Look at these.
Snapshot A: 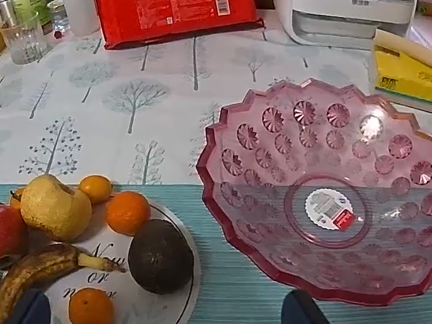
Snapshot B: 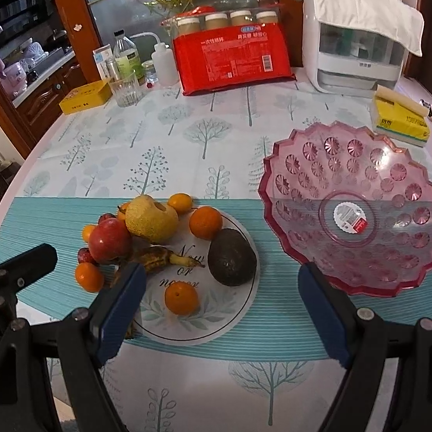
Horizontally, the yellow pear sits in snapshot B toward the left.
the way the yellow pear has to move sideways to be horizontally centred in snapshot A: right.
